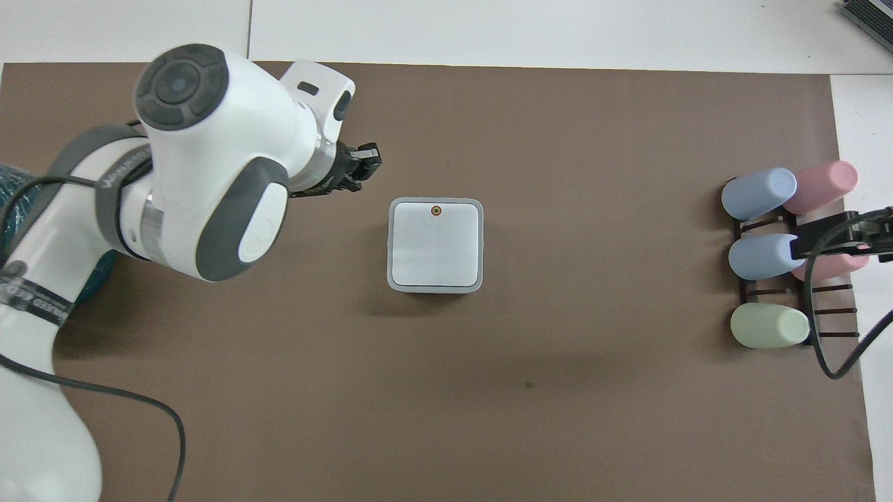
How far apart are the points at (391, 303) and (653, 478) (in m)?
0.547
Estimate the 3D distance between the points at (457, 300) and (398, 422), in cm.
23.7
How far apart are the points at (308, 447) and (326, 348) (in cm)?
16.9
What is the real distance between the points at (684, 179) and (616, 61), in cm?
26.7
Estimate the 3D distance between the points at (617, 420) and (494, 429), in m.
0.220
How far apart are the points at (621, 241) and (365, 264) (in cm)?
47.5
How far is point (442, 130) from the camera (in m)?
0.918
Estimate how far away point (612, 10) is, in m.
0.961
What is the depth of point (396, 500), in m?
0.821
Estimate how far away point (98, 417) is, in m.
0.822
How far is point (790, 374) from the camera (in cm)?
85.7
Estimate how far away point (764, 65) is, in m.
0.938
